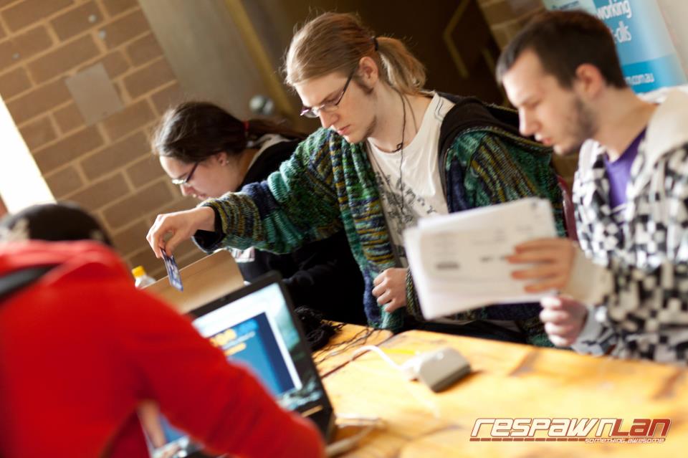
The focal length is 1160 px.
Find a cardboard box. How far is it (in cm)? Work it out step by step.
Pixel: (201, 282)
Opposite edges: (160, 297), (238, 267)
Size in the image = sqrt((238 - 160)^2 + (297 - 267)^2) = 84 px
Physical size ≈ 15.9 cm
Depth = focal length * physical size / size in the image = 1160 * 15.9 / 84 = 219.6 cm
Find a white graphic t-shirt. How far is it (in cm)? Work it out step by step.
Pixel: (413, 177)
Opposite edges: (403, 266), (436, 94)
Size in the image = sqrt((436 - 403)^2 + (266 - 94)^2) = 175 px
Physical size ≈ 32.9 cm
Depth = focal length * physical size / size in the image = 1160 * 32.9 / 175 = 218.1 cm
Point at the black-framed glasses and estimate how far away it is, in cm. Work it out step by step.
Pixel: (327, 104)
Opposite edges: (306, 117), (356, 69)
Size in the image = sqrt((356 - 306)^2 + (117 - 69)^2) = 69 px
Physical size ≈ 13.0 cm
Depth = focal length * physical size / size in the image = 1160 * 13.0 / 69 = 218.6 cm
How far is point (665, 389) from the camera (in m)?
1.547
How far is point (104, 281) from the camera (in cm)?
136.6
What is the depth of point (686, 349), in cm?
166.6
